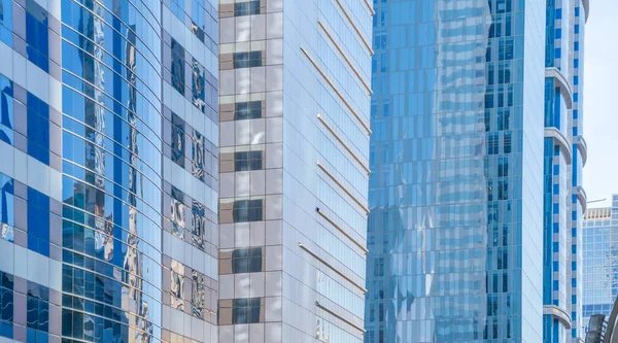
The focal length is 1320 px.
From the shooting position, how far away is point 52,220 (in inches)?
2463

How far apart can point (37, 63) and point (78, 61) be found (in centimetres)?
435

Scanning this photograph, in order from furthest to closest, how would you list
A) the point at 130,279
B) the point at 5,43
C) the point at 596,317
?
1. the point at 130,279
2. the point at 5,43
3. the point at 596,317

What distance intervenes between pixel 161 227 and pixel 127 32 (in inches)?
492

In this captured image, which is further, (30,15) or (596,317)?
(30,15)

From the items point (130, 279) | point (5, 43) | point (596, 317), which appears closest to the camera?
point (596, 317)

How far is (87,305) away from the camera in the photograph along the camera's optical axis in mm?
65000

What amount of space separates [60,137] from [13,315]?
32.7ft

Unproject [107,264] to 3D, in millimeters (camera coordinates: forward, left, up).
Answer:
(67562, 10331, -4756)

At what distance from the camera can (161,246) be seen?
7725cm

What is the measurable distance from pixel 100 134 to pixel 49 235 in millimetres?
7904

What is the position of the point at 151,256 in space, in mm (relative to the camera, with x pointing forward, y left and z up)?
(74250, 8856, -4820)

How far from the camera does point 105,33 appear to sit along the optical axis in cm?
6888

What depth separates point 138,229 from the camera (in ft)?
237

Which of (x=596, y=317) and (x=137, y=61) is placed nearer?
(x=596, y=317)

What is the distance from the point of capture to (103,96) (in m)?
68.6

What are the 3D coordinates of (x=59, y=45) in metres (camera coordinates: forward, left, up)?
(63.91, 12.12, 6.10)

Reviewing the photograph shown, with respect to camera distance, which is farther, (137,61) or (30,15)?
(137,61)

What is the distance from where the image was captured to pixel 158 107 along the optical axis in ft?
253

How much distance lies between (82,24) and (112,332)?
15.8 metres

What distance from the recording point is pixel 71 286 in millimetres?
63812

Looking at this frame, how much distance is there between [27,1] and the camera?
198ft

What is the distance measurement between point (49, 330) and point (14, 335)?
3.64 meters
